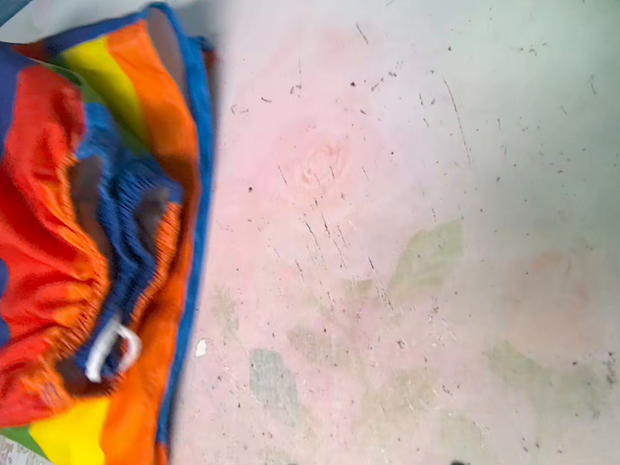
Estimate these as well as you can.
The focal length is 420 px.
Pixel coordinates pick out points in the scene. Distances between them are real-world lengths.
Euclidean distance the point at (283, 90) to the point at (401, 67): 3 inches.
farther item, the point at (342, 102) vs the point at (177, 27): The point at (177, 27).
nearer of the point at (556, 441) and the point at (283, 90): The point at (556, 441).
